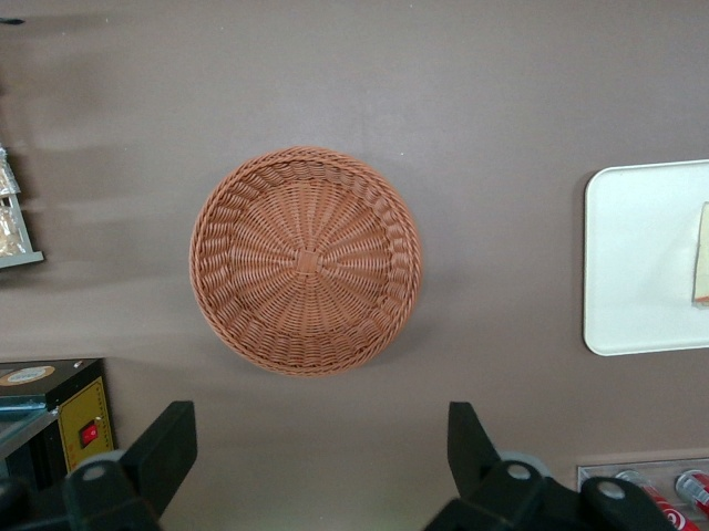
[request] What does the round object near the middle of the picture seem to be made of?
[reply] It seems to be made of woven wicker.
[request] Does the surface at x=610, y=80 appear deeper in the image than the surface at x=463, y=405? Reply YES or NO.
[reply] YES
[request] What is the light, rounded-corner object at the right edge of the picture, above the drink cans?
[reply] It is a tray.
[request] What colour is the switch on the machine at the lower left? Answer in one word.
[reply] Red
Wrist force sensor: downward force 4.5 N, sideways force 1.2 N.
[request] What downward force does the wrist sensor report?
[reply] 4.5 N
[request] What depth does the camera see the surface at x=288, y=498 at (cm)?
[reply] about 65.0 centimeters
